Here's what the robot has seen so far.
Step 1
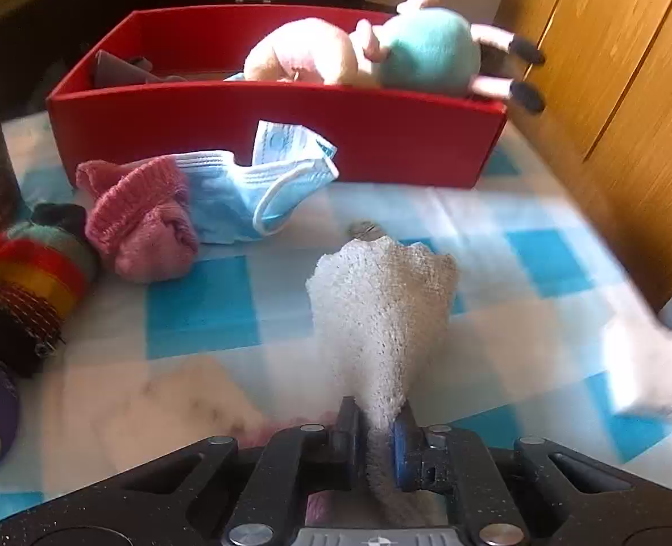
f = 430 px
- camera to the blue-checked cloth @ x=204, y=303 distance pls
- 193 mm
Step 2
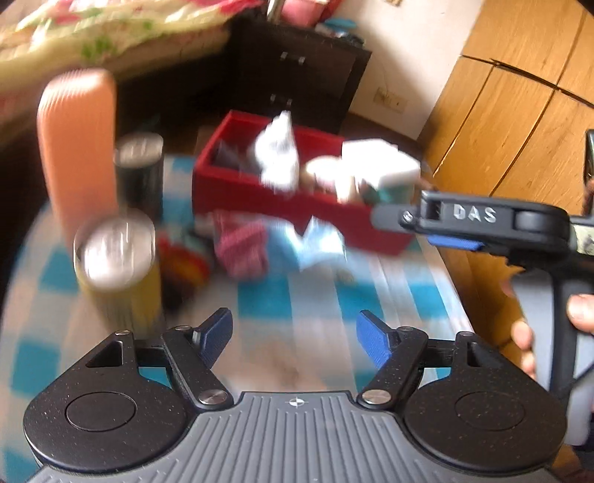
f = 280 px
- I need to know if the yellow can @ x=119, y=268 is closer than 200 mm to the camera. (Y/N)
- Y
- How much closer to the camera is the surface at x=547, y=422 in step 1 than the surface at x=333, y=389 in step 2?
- 47 mm
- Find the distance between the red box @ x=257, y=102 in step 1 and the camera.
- 211 mm
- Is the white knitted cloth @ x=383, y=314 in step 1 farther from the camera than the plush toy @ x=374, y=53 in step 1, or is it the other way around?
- The plush toy
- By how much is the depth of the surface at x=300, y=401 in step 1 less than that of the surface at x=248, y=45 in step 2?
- 648 mm
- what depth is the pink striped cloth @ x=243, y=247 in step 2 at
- 245 mm
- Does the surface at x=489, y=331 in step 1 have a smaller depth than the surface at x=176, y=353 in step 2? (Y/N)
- N
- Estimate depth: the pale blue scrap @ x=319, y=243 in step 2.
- 250 mm
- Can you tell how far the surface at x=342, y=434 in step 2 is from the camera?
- 48 mm
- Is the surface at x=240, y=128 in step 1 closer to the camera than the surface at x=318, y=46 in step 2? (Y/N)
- Y
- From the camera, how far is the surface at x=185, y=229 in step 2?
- 293 mm
